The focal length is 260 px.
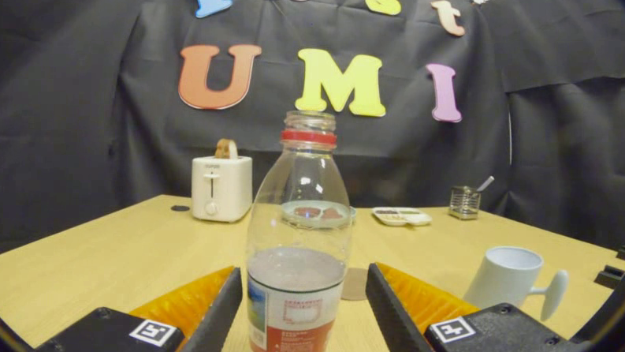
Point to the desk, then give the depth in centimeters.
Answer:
(104,264), 27.2 centimeters

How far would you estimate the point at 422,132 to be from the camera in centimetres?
93.6

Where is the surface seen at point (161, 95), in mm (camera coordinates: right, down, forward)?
(-559, -342, 803)

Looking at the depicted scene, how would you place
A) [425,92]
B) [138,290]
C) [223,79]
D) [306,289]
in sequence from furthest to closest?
[425,92], [223,79], [138,290], [306,289]

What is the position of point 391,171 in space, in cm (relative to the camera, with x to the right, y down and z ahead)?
(29.1, -1.7, 92.3)

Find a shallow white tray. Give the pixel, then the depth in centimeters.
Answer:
(400, 216), 66.1 centimeters

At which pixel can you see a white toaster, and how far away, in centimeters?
(222,188), 55.2 centimeters

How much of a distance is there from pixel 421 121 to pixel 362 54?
1.252 ft

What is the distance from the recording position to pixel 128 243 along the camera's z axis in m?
0.37

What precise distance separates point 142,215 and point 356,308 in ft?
1.86

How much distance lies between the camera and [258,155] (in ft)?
2.81

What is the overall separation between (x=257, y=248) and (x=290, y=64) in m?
0.91

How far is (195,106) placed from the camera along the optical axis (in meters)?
0.83

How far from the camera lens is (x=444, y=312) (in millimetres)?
86

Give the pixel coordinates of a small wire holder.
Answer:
(464, 201)

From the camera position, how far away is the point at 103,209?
28.82 inches

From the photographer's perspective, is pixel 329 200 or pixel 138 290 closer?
pixel 329 200

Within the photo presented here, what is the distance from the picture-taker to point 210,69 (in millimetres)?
833

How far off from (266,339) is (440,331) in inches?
4.30

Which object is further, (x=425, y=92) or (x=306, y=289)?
(x=425, y=92)

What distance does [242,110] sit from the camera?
851mm
